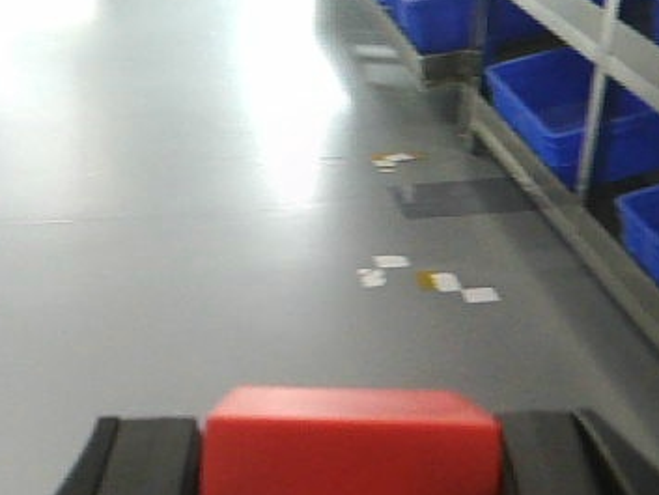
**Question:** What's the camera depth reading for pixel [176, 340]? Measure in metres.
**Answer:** 1.76 m

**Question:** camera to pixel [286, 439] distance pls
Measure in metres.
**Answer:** 0.10 m

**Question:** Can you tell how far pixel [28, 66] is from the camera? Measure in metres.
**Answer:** 2.94 m

